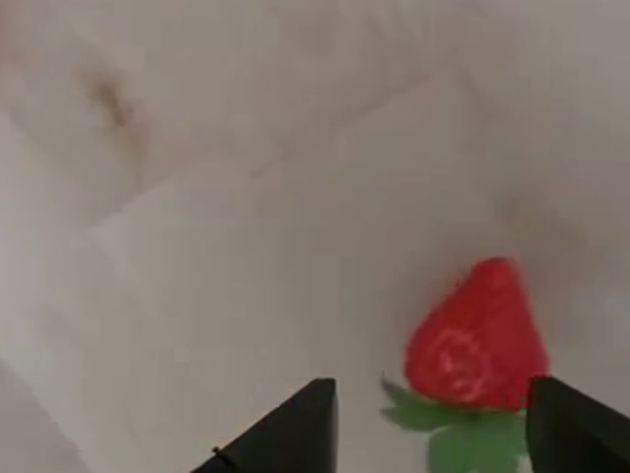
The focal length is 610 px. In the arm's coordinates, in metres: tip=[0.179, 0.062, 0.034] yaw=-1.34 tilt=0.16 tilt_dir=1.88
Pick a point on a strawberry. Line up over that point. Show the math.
Strawberry: at (477, 338)
Going straight down, the gripper lands at: (440, 344)
Gap right in the image ≈ 0.008 m
Gap up in the image ≈ 0.001 m
Image right, in the arm's axes = (cos(yaw), sin(yaw)) = (cos(-1.34), sin(-1.34)) = (0.229, -0.973)
Image up, in the arm's axes = (-sin(yaw), cos(yaw)) = (0.973, 0.229)
Move = gap right * image right + gap up * image up = 0.008 * (0.229, -0.973) + 0.001 * (0.973, 0.229) = (0.003, -0.008) m
Target = tip + move = (0.179, 0.062) + (0.003, -0.008) = (0.182, 0.054) m
Length of the move = sqrt(0.003^2 + (-0.008)^2) = 0.009 m
Lined up before moving (within 0.02 m)? 0.009 < 0.02, so yes
